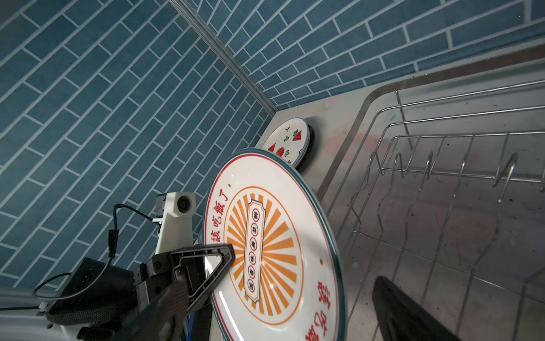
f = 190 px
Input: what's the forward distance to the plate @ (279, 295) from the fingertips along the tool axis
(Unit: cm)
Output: Still 3.7 cm.
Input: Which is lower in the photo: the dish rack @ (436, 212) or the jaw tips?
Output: In the photo, the jaw tips appear lower than the dish rack @ (436, 212).
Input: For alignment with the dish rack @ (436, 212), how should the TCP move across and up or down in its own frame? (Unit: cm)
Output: You'd move 21.6 cm right and 6.5 cm down.
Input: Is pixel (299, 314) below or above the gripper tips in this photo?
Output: Pixel (299, 314) appears below the gripper tips in the photo.
